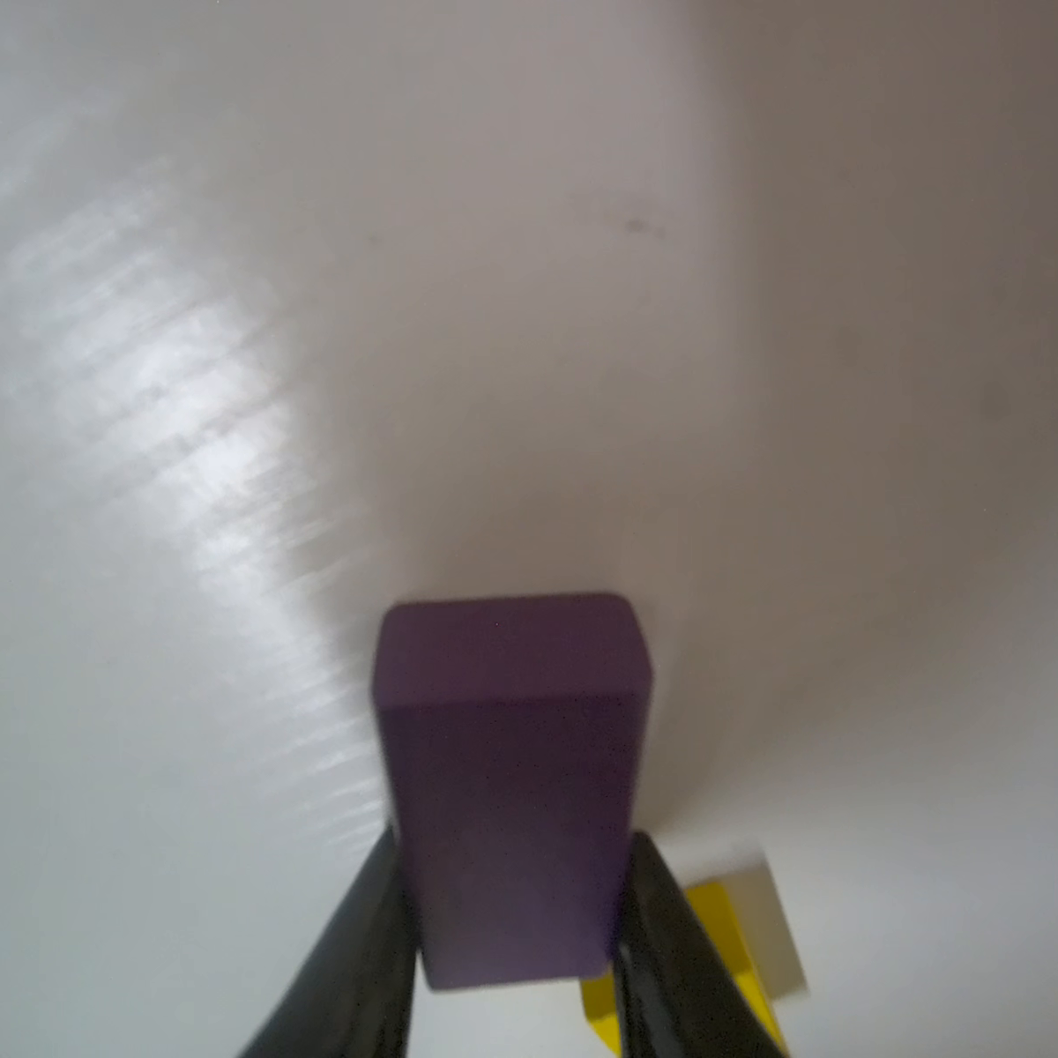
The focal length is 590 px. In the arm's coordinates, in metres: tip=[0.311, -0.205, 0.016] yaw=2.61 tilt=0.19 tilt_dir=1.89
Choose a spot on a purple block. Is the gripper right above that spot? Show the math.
Purple block: at (510, 787)
Where the gripper would land: (517, 861)
Gap right in the image: about -0.002 m
Gap up in the image: about 0.033 m
Image right, in the arm's axes = (cos(yaw), sin(yaw)) = (cos(2.61), sin(2.61)) = (-0.862, 0.507)
Image up, in the arm's axes = (-sin(yaw), cos(yaw)) = (-0.507, -0.862)
Move = gap right * image right + gap up * image up = -0.002 * (-0.862, 0.507) + 0.033 * (-0.507, -0.862) = (-0.015, -0.029) m
New position = tip + move = (0.311, -0.205) + (-0.015, -0.029) = (0.296, -0.234) m
Distance to move = sqrt((-0.015)^2 + (-0.029)^2) = 0.033 m
Lined up (within 0.02 m)? 0.033 >= 0.02, so no
